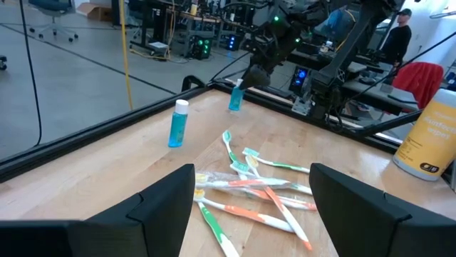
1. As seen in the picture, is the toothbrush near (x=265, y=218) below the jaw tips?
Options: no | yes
yes
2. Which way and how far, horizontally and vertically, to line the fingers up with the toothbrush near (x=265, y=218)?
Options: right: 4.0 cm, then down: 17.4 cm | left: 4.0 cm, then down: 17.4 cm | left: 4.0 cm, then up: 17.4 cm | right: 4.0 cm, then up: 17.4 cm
right: 4.0 cm, then down: 17.4 cm
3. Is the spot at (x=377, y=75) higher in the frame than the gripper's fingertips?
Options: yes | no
yes
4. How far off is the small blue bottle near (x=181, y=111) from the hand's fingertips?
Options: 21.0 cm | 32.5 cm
32.5 cm
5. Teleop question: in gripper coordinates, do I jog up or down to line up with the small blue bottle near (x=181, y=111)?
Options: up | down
down
